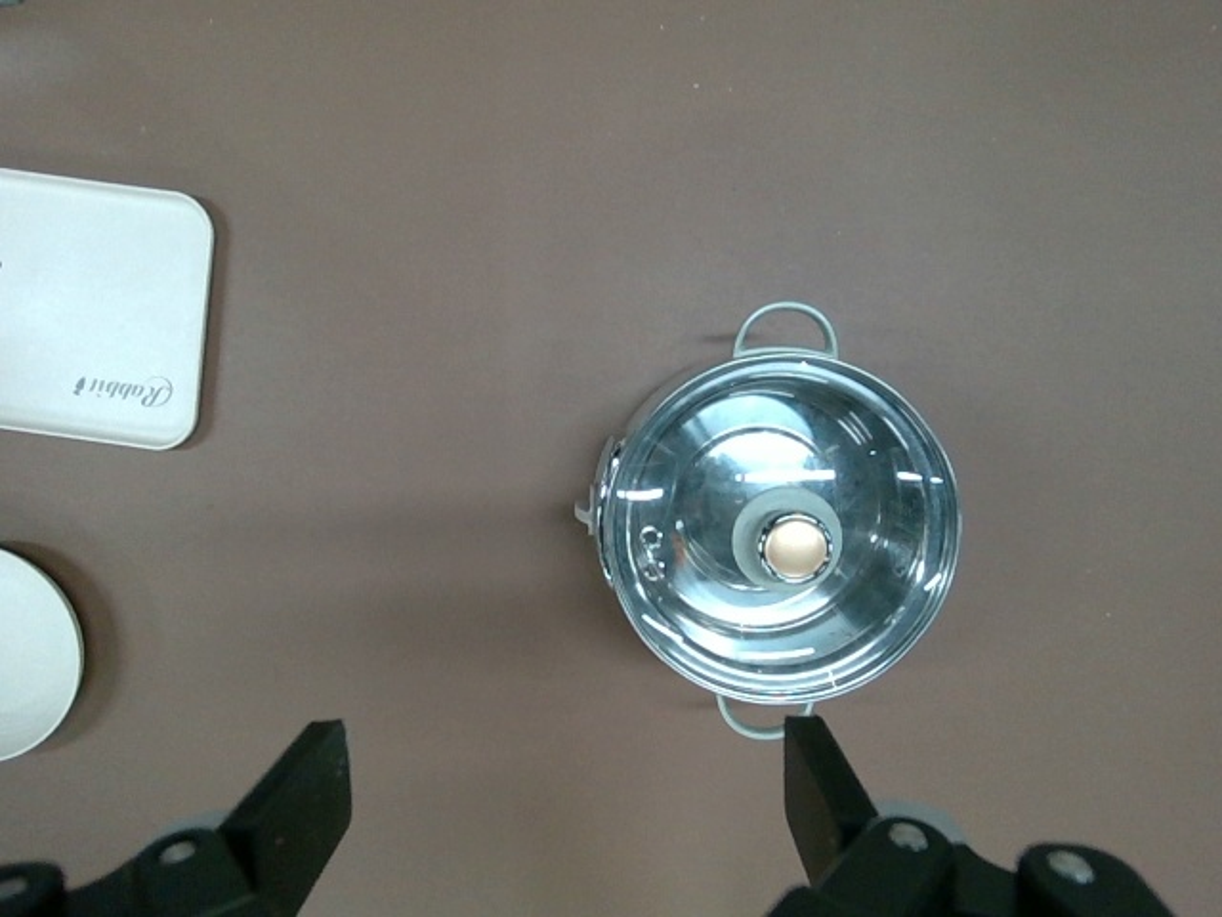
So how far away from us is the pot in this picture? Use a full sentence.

The pot appears at a camera distance of 0.465 meters.

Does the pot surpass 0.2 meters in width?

Yes.

